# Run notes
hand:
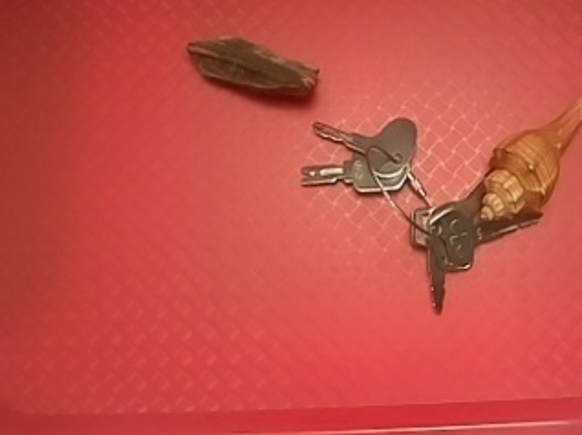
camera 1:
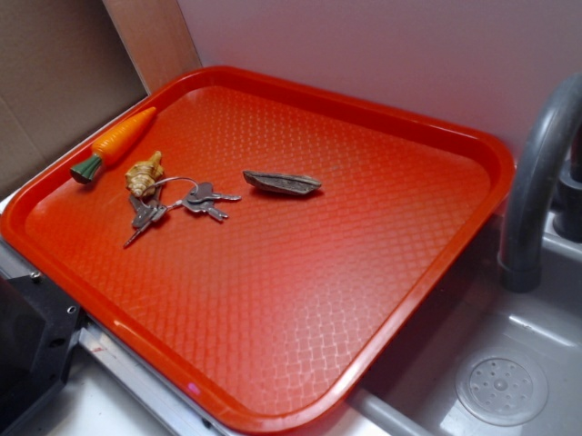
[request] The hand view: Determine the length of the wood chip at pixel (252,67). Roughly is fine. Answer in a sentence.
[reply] In real life, the wood chip at pixel (252,67) is about 70mm long.
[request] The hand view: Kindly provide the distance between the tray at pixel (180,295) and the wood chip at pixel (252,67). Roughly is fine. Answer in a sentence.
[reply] The wood chip at pixel (252,67) lies at a distance from the tray at pixel (180,295) of about 118mm.
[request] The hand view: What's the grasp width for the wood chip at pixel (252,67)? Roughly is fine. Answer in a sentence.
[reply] The true width of the wood chip at pixel (252,67) is 24mm.
